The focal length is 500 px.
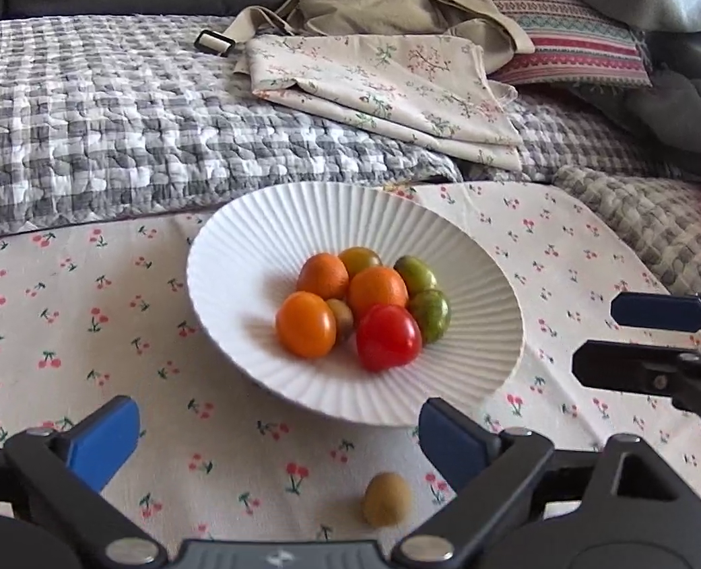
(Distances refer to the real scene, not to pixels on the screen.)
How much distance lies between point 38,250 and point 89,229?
0.140ft

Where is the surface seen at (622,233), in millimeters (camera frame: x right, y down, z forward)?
(296, -54, 484)

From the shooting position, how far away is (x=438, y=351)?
308mm

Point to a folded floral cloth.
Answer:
(387, 89)

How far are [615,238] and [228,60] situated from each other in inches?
18.66

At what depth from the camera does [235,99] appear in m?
0.44

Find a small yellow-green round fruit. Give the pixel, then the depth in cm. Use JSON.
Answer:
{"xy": [387, 497], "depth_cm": 22.3}

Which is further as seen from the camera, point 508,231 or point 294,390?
point 508,231

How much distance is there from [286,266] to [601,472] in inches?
11.05

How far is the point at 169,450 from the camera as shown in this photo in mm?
233

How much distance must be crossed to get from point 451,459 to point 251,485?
148 millimetres

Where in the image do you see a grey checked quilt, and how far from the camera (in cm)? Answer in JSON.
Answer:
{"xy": [15, 122], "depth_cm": 32.3}

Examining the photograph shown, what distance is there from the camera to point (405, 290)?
12.45 inches

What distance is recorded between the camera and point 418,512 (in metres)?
0.24

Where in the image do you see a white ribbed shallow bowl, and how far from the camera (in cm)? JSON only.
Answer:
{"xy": [258, 236], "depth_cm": 33.5}

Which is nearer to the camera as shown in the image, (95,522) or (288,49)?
(95,522)

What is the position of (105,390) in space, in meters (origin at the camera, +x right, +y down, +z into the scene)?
(-0.134, 0.059, 0.248)

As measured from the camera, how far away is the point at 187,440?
239 mm

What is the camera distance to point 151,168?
14.25 inches

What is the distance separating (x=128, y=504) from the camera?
0.21 meters

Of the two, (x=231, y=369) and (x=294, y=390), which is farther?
(x=231, y=369)
